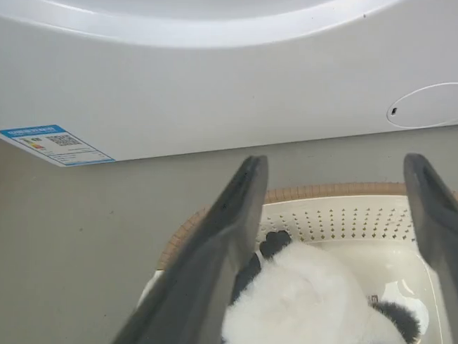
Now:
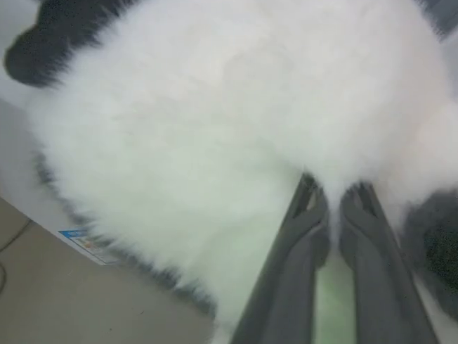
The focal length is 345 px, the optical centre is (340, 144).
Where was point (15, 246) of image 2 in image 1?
out of view
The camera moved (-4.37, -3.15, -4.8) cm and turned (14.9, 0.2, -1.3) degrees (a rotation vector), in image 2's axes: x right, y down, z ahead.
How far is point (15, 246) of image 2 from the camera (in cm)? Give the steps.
In image 1: out of view, so can't triangulate
Estimated depth ≈ 53.7 cm
